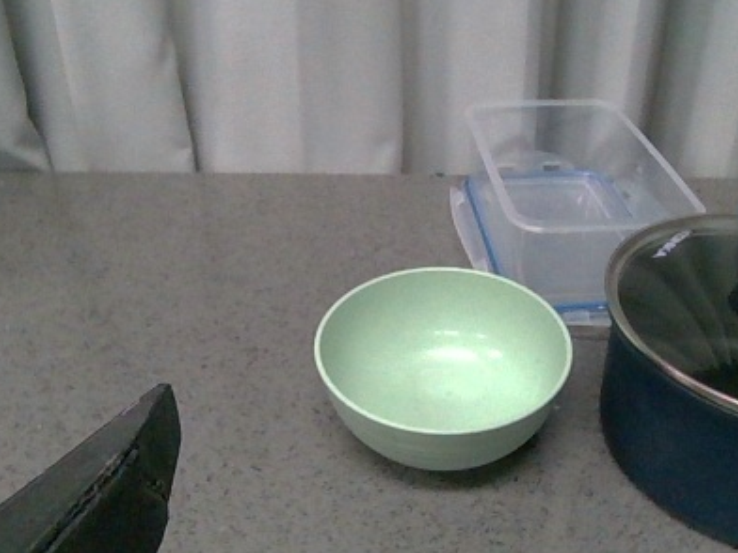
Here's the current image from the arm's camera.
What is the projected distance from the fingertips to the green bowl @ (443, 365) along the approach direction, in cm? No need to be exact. 28 cm.
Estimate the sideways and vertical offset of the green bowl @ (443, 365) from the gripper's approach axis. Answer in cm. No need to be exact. Right by 1 cm and down by 23 cm.
